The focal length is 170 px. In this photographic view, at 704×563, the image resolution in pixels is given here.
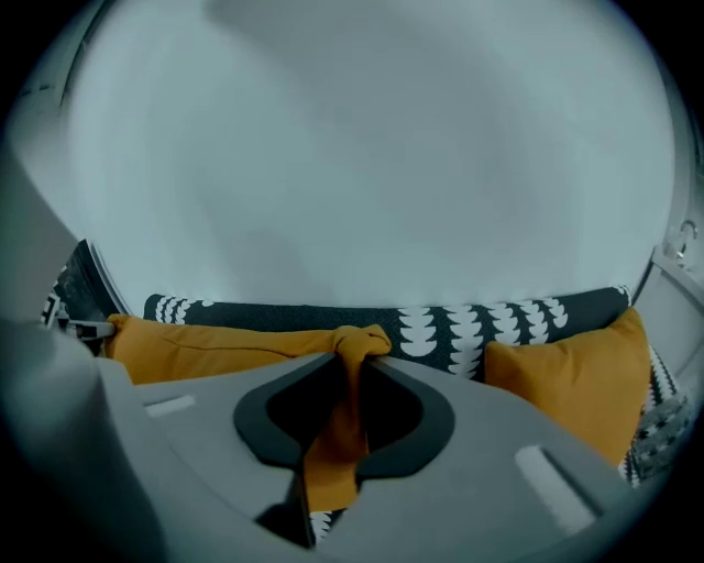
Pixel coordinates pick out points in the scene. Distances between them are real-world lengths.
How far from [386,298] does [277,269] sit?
166 mm

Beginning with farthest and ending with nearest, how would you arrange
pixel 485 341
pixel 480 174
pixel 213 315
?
pixel 213 315, pixel 485 341, pixel 480 174

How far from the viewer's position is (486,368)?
149 mm

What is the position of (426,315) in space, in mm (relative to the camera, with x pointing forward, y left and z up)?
(207, -98, -47)

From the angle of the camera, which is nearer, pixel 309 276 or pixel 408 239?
pixel 408 239

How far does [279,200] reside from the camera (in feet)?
0.611

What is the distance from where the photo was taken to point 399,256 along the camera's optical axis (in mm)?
205

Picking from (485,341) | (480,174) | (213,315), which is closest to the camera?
(480,174)

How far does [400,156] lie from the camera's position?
150 millimetres

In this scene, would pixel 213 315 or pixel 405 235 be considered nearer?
pixel 405 235

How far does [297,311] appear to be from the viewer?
22.3 cm

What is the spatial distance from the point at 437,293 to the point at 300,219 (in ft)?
0.689

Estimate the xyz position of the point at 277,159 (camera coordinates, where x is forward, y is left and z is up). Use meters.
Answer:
(0.162, 0.088, 0.142)

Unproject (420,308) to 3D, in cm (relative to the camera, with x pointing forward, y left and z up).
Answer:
(21.6, -9.4, -4.0)

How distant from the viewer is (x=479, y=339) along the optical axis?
0.172 metres

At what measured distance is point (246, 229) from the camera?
0.209 metres

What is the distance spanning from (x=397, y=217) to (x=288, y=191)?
134 mm

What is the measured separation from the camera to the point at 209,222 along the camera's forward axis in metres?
0.208

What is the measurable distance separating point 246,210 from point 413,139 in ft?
0.731

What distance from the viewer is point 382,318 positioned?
20.8 cm

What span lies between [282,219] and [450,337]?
0.850 feet

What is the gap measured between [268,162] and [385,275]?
0.207 metres

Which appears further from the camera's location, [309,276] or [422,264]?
[309,276]
